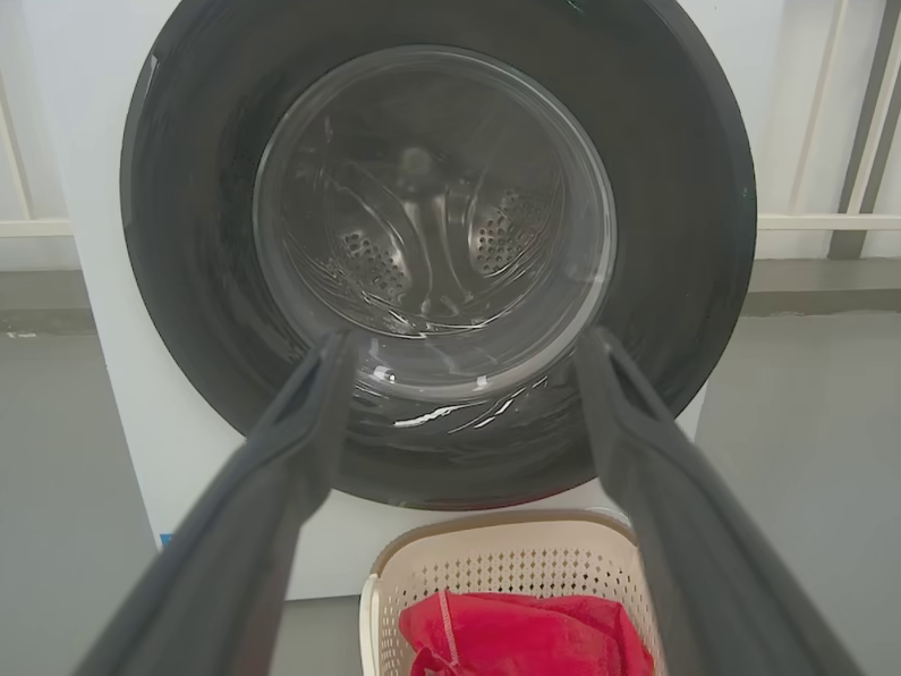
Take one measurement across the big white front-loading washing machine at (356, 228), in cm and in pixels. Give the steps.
Physical span ≈ 55.9 cm
Edge pixels: (74, 228), (754, 228)
Span in the image = 754 - 74 = 680 px
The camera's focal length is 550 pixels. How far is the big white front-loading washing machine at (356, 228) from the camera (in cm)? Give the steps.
Distance from the camera = focal length · physical span / span in the image = 550 · 55.9 / 680 = 45.2 cm
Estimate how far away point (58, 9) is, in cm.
40.2
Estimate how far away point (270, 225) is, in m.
0.50
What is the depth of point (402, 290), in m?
0.56
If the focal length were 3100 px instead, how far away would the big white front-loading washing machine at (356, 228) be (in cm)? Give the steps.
Distance from the camera = focal length · physical span / span in the image = 3100 · 55.9 / 680 = 254.8 cm
